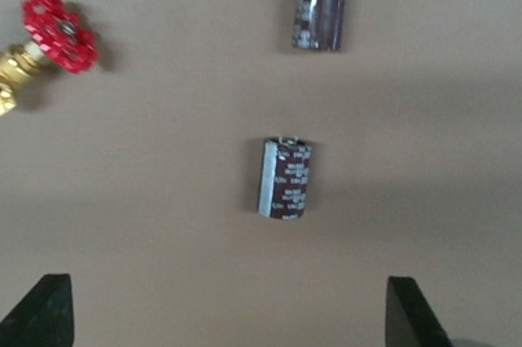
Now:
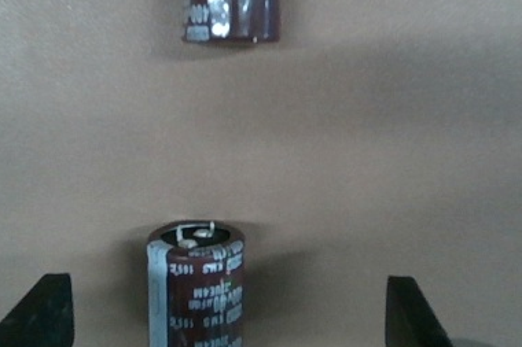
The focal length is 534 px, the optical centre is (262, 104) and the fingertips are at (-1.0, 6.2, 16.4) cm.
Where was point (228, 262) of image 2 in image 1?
[305, 154]
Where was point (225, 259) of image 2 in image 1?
[304, 152]
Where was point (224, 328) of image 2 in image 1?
[299, 185]
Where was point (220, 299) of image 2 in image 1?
[299, 171]
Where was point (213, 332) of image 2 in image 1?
[294, 186]
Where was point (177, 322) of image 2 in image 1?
[278, 179]
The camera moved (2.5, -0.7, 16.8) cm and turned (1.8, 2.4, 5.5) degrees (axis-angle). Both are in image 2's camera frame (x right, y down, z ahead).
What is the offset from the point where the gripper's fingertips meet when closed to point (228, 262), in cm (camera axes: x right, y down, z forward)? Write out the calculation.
In image 1: (305, 154)
Lens distortion: small
With the camera's turn undone = (305, 154) rotated by (-1.8, -2.4, -5.5) degrees = (288, 168)
Shift in y = 168 - 262 = -94 px
Pixels from centre = 168 - 104 = 64 px
Depth = (focal length · move down - pixels from centre · move ahead) / shift = (534 · (-0.7) - 64 · 16.8) / (-94) = (-373.8 - 1075.2) / (-94) = -1449 / (-94) = 15.4 cm
Right of the camera = (x - centre x) · depth / focal length = (228 - 262) · 15.4 / 534 = -1.0 cm
Down from the camera = (y - centre y) · depth / focal length = (262 - 104) · 15.4 / 534 = 4.6 cm
Offset = (right, down, depth) - fingertips = (-1.0, 4.6, 15.4) - (-1.0, 6.2, 16.4) = (0.0, -1.6, -1.0) cm
Between the fingers? maybe
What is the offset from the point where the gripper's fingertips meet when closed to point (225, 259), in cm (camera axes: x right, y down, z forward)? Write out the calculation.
In image 1: (304, 152)
Lens distortion: small
With the camera's turn undone = (304, 152) rotated by (-1.8, -2.4, -5.5) degrees = (287, 166)
Shift in y = 166 - 259 = -93 px
Pixels from centre = 166 - 104 = 62 px
Depth = (focal length · move down - pixels from centre · move ahead) / shift = (534 · (-0.7) - 62 · 16.8) / (-93) = (-373.8 - 1041.6) / (-93) = -1415.4 / (-93) = 15.2 cm
Right of the camera = (x - centre x) · depth / focal length = (225 - 262) · 15.2 / 534 = -1.1 cm
Down from the camera = (y - centre y) · depth / focal length = (259 - 104) · 15.2 / 534 = 4.4 cm
Offset = (right, down, depth) - fingertips = (-1.1, 4.4, 15.2) - (-1.0, 6.2, 16.4) = (-0.1, -1.8, -1.2) cm
Between the fingers? no
